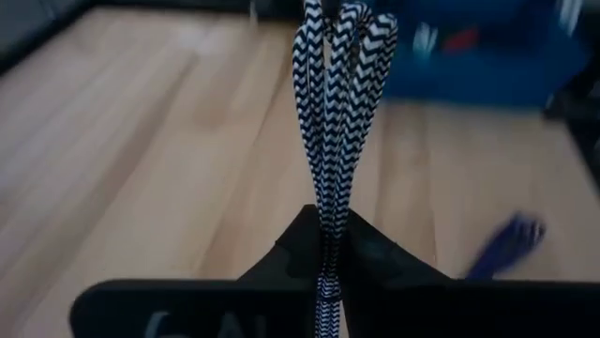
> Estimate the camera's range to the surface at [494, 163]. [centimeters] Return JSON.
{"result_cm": 30.4}
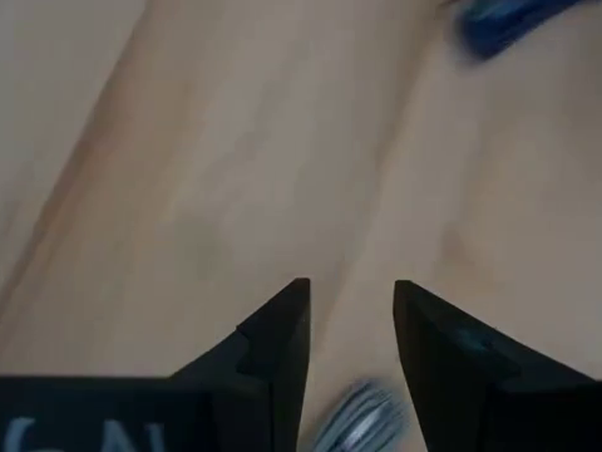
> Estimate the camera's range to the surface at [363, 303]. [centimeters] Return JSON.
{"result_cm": 22.0}
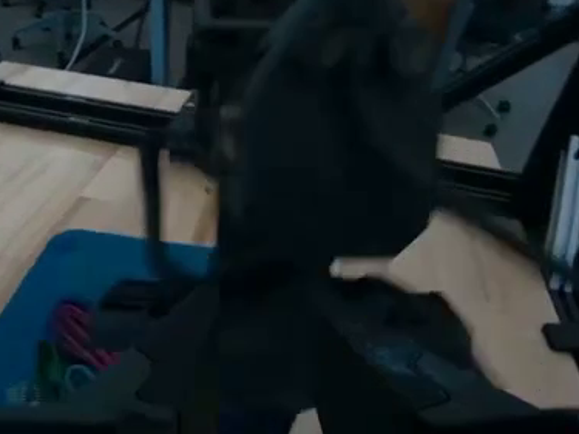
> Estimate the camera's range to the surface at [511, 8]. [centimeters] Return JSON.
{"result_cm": 250.9}
